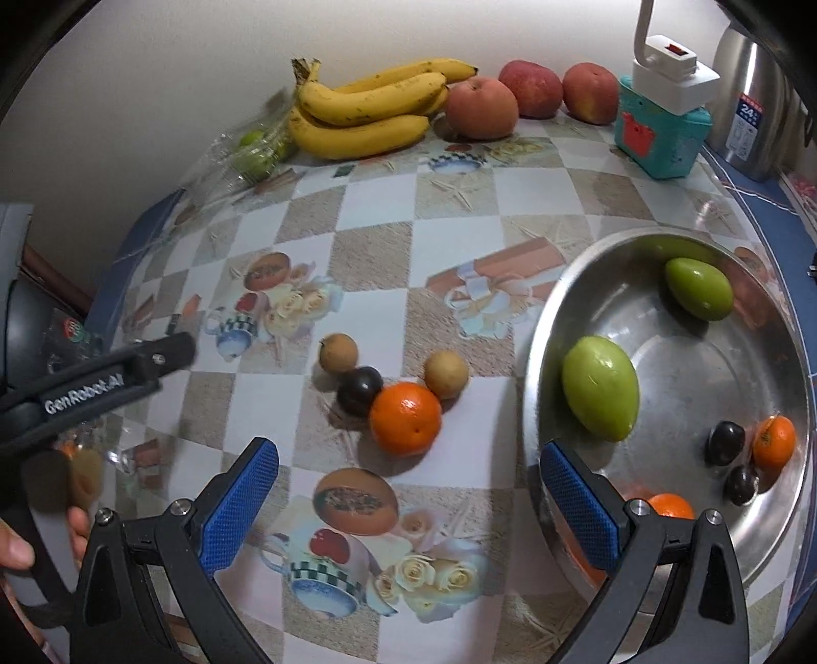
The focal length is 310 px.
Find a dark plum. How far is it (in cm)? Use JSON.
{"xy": [359, 391], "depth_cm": 16.2}
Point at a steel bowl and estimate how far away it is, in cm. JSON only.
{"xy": [542, 328], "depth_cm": 14.0}
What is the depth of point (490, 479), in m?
0.149
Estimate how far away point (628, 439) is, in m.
0.136
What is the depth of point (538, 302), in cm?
17.8
